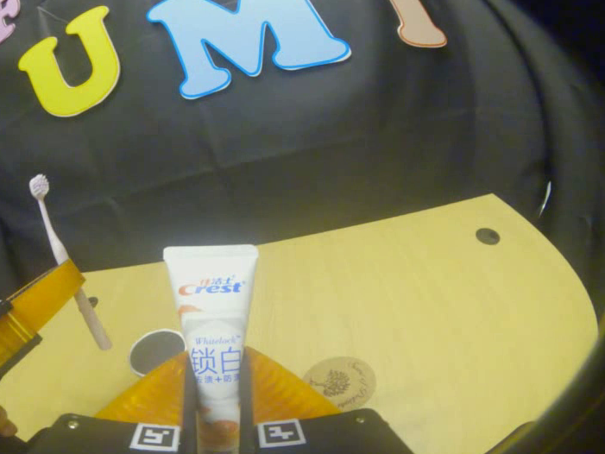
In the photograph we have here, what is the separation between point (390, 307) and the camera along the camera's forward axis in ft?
1.305

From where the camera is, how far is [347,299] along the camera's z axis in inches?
16.81

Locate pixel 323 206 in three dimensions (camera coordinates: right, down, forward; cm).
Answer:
(4.8, -5.1, 62.4)

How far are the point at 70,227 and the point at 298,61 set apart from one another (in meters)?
0.776

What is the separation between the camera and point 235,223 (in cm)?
64.6

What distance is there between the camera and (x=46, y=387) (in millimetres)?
245

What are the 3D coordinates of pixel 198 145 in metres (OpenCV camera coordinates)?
(-0.214, -0.204, 0.548)

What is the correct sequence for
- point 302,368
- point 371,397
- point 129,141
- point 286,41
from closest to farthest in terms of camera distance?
point 371,397
point 302,368
point 286,41
point 129,141

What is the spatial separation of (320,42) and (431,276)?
50.8 cm

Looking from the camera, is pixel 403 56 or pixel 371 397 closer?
pixel 371 397

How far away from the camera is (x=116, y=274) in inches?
22.07

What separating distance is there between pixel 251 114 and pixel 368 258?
38.8 centimetres

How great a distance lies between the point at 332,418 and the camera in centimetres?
7.2

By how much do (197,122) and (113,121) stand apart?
211 mm

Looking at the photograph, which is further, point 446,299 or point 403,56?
point 403,56

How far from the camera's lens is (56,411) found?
210 millimetres

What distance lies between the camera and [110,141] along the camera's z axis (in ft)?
1.683

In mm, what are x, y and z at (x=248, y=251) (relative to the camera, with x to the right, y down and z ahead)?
(-22, 12, 115)

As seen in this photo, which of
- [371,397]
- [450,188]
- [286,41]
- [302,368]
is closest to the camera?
[371,397]

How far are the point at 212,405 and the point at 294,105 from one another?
54.6 centimetres

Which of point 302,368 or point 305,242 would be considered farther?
point 305,242

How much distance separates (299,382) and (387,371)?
0.263m

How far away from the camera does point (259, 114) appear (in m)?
0.519
